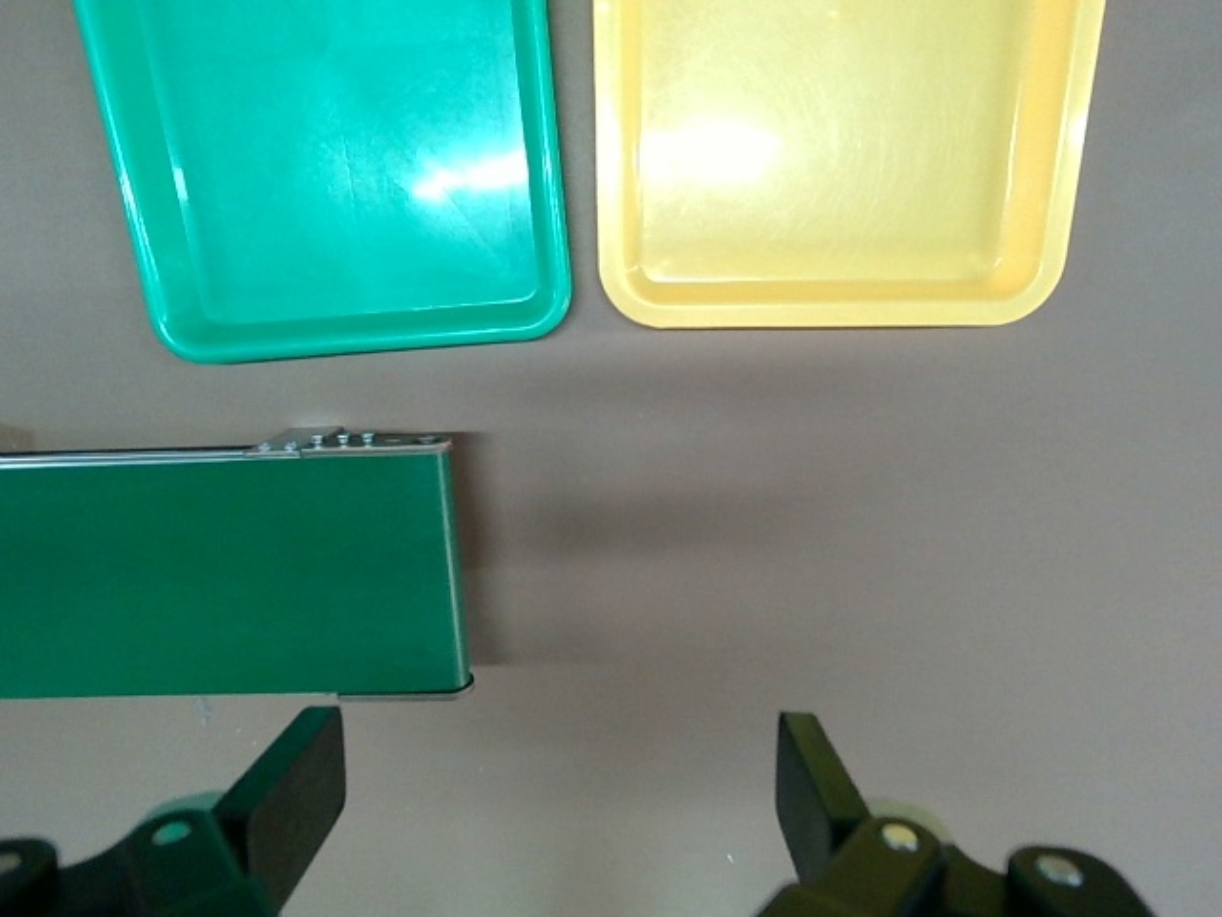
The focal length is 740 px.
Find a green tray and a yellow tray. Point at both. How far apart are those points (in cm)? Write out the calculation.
Green tray: at (337, 167), depth ≈ 43.5 cm
Yellow tray: at (821, 163), depth ≈ 42.8 cm
Offset in the image plane ≈ 28.5 cm
Depth offset = 43.5 - 42.8 = 0.7 cm
Straight-line distance = √(offset in the image plane² + depth offset²) = √(28.5² + 0.7²) = 28.5 cm
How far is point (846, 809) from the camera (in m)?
0.114
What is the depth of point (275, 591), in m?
0.433
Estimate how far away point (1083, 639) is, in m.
0.508
